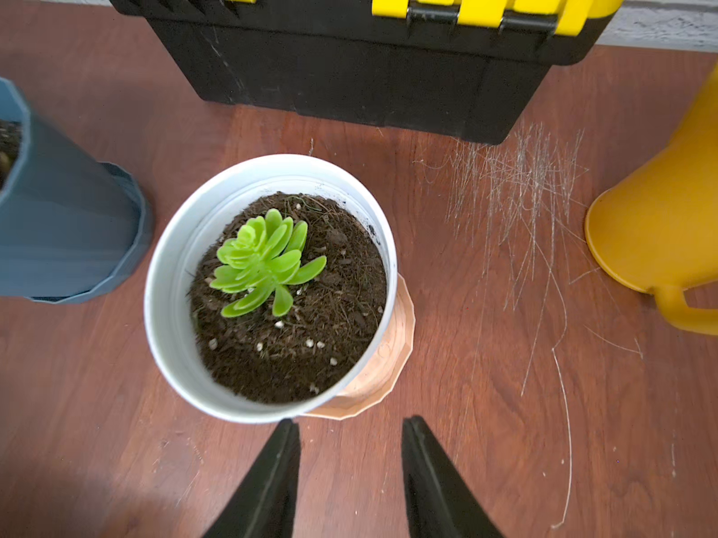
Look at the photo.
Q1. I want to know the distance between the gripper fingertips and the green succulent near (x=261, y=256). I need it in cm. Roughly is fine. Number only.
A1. 10

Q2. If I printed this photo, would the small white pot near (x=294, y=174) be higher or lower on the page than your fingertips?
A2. higher

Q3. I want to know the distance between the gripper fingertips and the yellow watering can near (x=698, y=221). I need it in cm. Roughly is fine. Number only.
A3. 24

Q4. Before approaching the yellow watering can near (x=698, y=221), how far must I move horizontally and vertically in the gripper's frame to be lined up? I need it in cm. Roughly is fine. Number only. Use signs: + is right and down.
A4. (21, -3)

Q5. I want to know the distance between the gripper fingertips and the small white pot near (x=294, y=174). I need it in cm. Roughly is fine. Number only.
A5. 13

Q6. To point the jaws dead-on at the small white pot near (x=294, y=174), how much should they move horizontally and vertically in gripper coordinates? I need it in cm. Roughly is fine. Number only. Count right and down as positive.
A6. (-4, -5)

